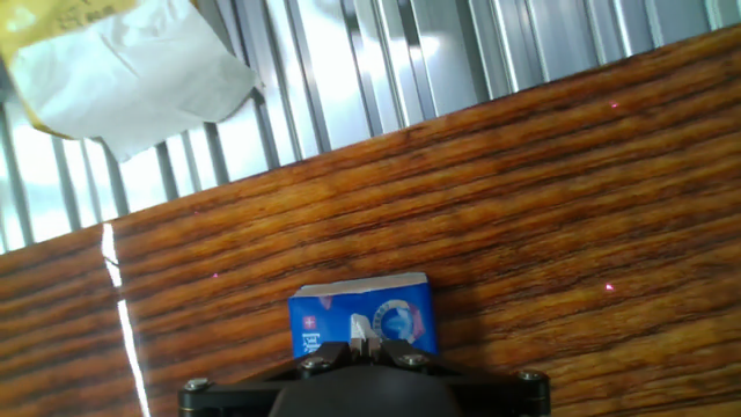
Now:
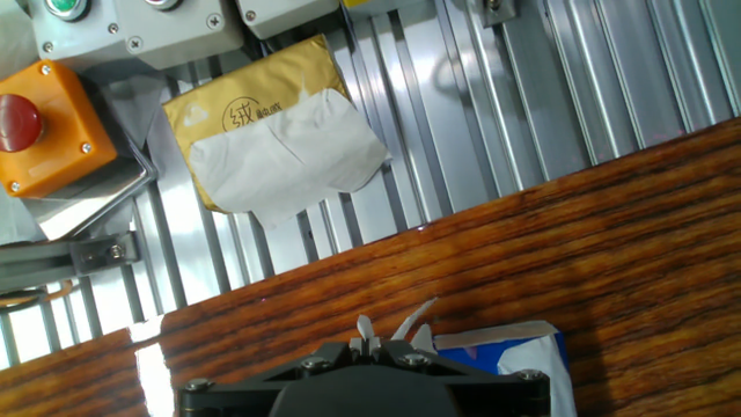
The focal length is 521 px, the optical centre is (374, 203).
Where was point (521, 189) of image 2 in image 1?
[407, 126]
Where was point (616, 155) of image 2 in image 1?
[515, 90]
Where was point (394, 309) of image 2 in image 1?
[260, 256]
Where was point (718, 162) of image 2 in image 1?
[630, 101]
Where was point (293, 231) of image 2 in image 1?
[151, 165]
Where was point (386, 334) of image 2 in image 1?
[251, 282]
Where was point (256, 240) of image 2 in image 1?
[110, 174]
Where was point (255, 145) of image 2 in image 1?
[84, 53]
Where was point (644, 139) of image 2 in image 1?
[548, 72]
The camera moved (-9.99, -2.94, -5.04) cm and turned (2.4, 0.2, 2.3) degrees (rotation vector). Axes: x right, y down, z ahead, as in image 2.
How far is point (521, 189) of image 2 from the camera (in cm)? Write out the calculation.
In image 1: (407, 126)
Lens distortion: small
Corrected for the turn = (407, 126) rotated by (-2.4, -0.2, -2.3) degrees = (402, 147)
Disparity in x = 402 - 521 = -119 px
Pixels from centre = 402 - 374 = 28 px
Depth = (focal length * move right - pixels from centre * move ahead) / disparity = (521 * (-9.99) - 28 * (-5.04)) / (-119) = (-5204.79 - (-141.12)) / (-119) = -5063.67 / (-119) = 42.6 cm
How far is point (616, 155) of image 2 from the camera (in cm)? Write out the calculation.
In image 1: (515, 90)
Lens distortion: small
Corrected for the turn = (515, 90) rotated by (-2.4, -0.2, -2.3) degrees = (508, 107)
Disparity in x = 508 - 616 = -108 px
Pixels from centre = 508 - 374 = 134 px
Depth = (focal length * move right - pixels from centre * move ahead) / disparity = (521 * (-9.99) - 134 * (-5.04)) / (-108) = (-5204.79 - (-675.36)) / (-108) = -4529.43 / (-108) = 41.9 cm
